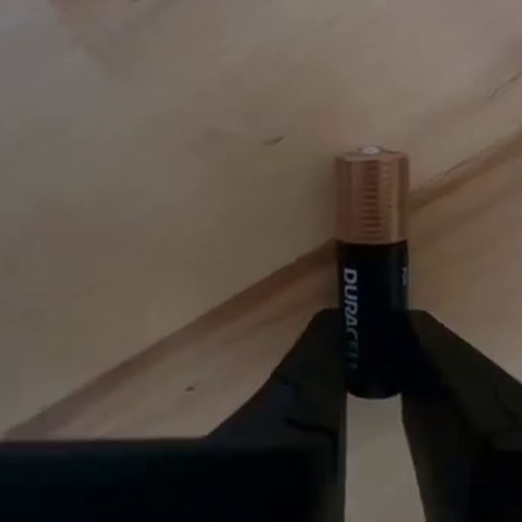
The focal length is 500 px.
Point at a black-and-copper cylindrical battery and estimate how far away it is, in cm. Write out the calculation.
Pixel: (373, 170)
Opposite edges: (339, 271), (407, 271)
Apparent size = 407 - 339 = 68 px
Physical size ≈ 1.3 cm
Depth = focal length * physical size / apparent size = 500 * 1.3 / 68 = 9.6 cm
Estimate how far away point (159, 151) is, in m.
0.095
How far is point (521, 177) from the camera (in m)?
0.104
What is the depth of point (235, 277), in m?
0.102
